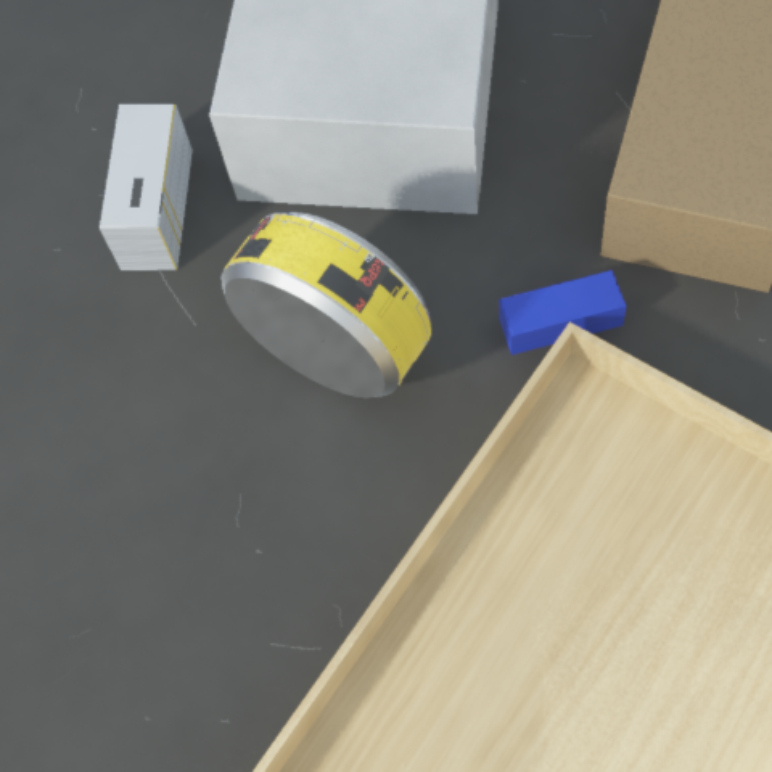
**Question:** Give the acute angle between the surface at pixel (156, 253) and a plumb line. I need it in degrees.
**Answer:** 0

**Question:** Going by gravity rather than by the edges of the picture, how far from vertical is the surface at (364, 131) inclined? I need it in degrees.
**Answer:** 2

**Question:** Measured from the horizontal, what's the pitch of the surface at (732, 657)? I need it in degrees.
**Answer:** 0

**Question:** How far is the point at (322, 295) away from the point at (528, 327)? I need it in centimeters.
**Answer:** 10.4

